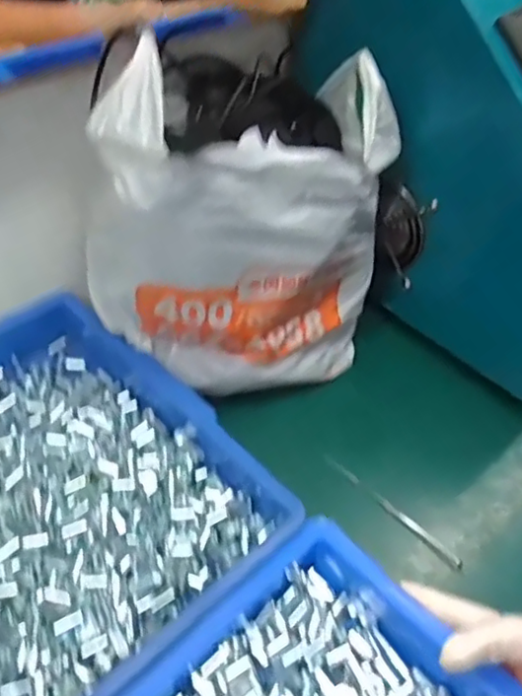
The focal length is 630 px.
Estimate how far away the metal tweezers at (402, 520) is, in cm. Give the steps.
Edges: (329, 457), (462, 569)
Physical size parallel to the image plane ≈ 12.8 cm
Size in the image = √((462 - 329)² + (569 - 457)²) = 174 px
Depth = focal length · physical size / size in the image = 630 · 12.8 / 174 = 46.3 cm
